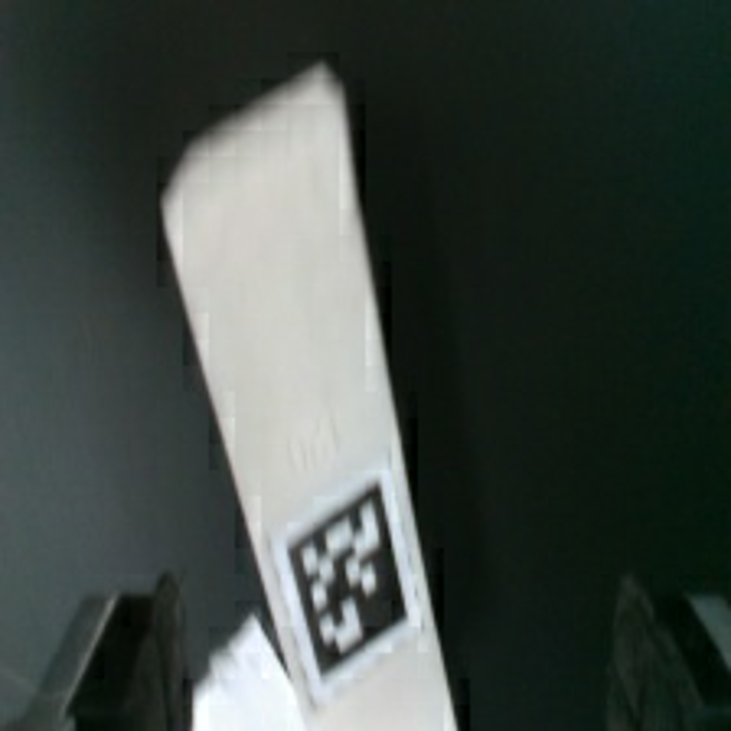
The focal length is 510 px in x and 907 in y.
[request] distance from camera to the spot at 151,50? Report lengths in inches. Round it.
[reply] Approx. 4 inches.
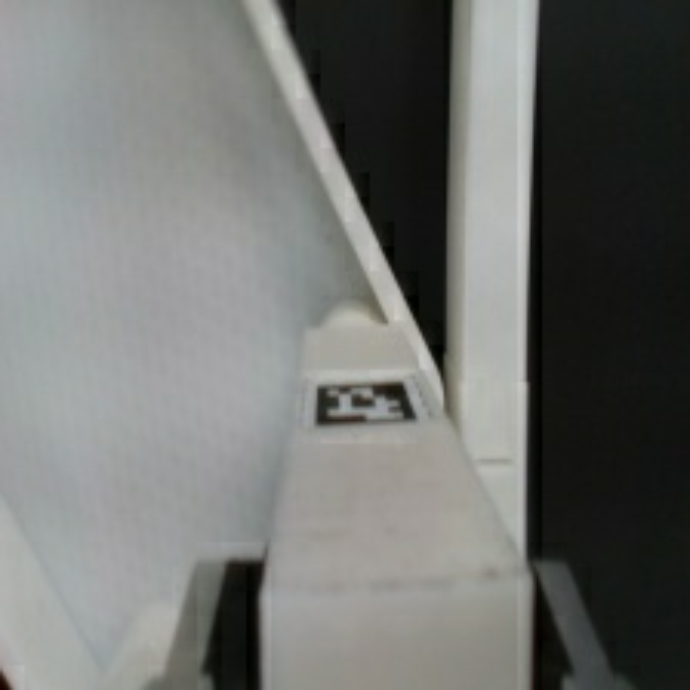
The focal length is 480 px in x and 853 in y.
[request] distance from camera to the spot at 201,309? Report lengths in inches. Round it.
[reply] Approx. 7 inches.
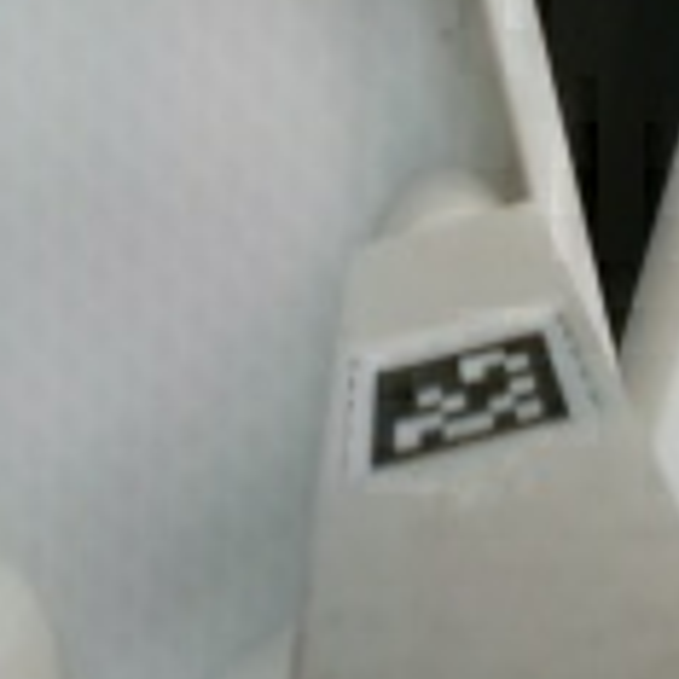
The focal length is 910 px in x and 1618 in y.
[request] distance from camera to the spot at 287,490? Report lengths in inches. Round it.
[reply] Approx. 7 inches.
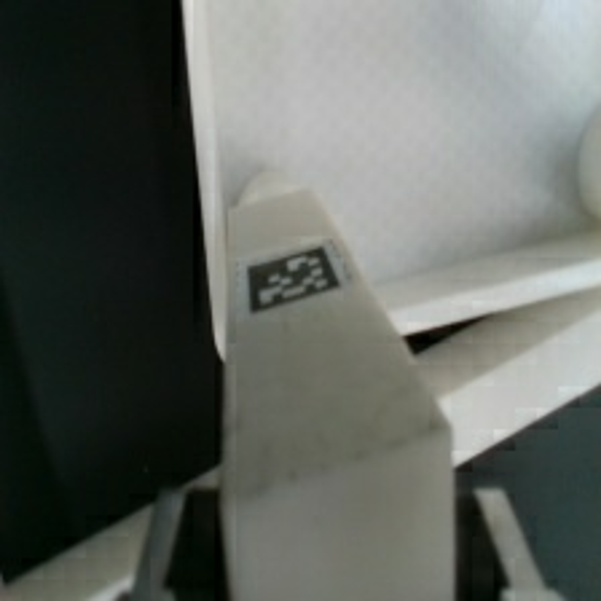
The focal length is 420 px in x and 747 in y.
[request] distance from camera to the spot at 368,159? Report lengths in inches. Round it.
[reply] Approx. 7 inches.
